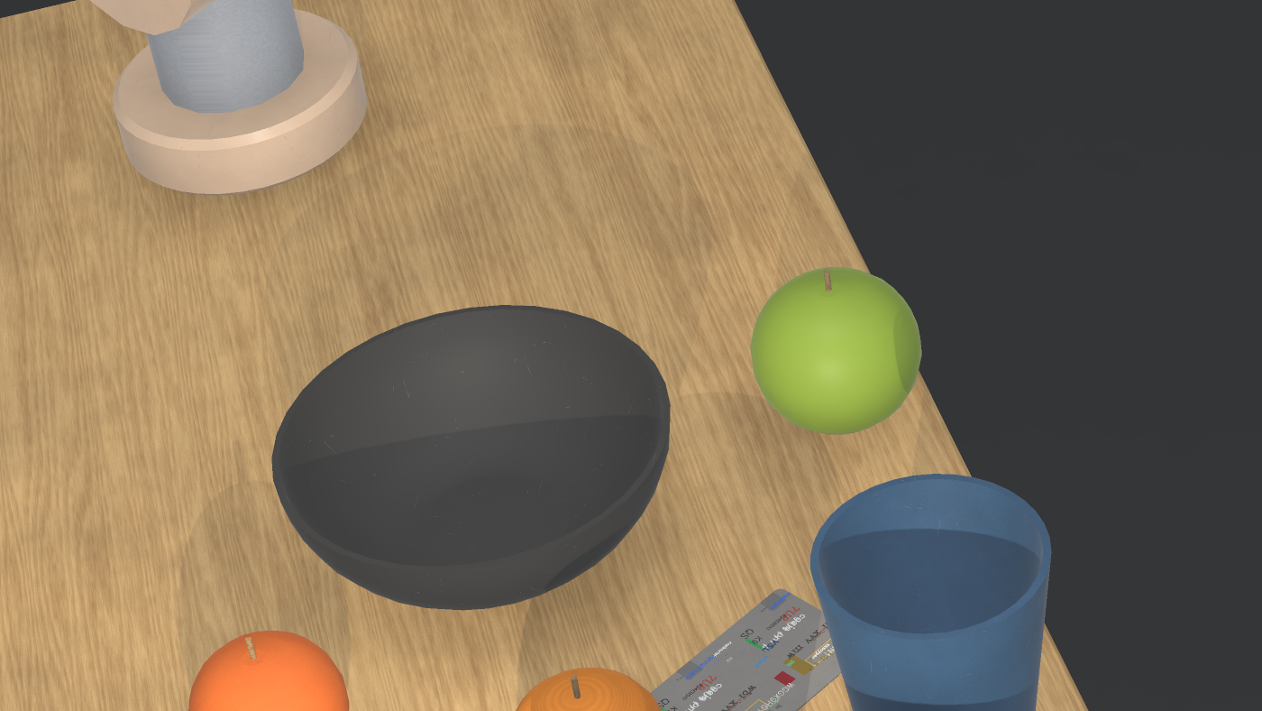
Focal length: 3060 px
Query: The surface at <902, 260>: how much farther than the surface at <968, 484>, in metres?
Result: Estimated 1.75 metres.
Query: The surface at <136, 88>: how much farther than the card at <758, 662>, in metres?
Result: Estimated 0.33 metres.
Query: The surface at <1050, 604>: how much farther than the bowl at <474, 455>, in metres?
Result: Estimated 1.16 metres.
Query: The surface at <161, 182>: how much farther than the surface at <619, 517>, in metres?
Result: Estimated 0.31 metres.
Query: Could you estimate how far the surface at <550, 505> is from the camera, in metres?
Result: It's 1.34 metres away.
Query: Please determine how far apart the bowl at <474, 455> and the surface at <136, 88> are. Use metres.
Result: I'd say 0.34 metres.
